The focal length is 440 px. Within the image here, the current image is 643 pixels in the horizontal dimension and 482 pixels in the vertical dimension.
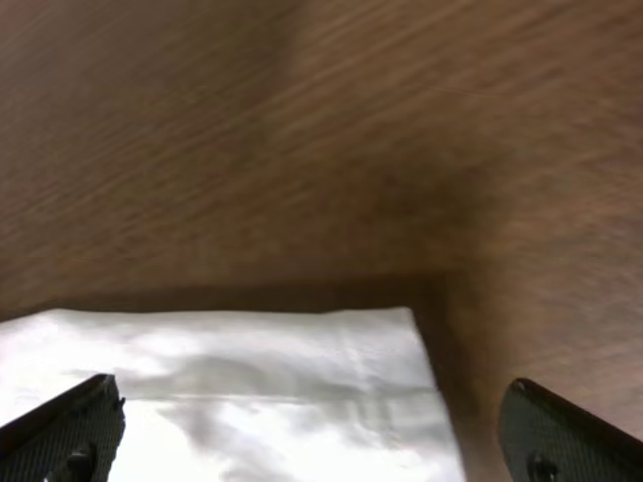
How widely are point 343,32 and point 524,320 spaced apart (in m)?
0.10

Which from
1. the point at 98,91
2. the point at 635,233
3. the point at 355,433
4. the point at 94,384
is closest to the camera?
the point at 94,384

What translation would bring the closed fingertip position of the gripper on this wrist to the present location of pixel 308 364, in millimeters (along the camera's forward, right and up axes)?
(37, -1, -3)

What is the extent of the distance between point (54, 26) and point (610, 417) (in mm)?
223

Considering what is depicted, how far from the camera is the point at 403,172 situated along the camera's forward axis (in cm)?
12.3

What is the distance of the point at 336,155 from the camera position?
0.13 m

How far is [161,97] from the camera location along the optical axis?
0.15m

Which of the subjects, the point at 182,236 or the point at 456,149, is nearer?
the point at 456,149

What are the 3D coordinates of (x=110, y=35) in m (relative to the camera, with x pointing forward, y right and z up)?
(0.156, -0.077, 0.075)

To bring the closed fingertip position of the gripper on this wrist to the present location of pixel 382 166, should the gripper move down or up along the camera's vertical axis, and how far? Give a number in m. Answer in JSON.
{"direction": "up", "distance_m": 0.056}

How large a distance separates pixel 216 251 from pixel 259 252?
1.6cm

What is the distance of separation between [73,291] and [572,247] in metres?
0.17

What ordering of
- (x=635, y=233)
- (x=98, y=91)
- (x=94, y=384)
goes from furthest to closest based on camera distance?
(x=98, y=91) → (x=635, y=233) → (x=94, y=384)

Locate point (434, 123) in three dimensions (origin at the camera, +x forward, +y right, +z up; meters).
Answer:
(0.121, 0.031, 0.032)

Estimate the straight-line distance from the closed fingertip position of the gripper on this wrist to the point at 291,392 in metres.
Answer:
0.04

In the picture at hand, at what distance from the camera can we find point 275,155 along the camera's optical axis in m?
0.14

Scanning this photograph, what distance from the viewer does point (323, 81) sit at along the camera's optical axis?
131 millimetres

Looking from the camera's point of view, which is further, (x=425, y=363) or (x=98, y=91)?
(x=98, y=91)

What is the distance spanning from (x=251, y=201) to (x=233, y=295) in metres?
0.03

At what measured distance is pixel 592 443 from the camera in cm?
6.7

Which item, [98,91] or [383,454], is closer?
[383,454]

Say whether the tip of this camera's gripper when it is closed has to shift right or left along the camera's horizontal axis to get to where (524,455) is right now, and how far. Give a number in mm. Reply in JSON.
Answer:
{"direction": "right", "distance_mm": 43}

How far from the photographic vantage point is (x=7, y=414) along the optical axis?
174 mm

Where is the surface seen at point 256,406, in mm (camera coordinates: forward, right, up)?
(138, -21, -53)

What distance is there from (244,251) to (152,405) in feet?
0.21

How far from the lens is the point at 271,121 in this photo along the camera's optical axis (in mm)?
136

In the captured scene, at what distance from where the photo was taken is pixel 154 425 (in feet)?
0.49
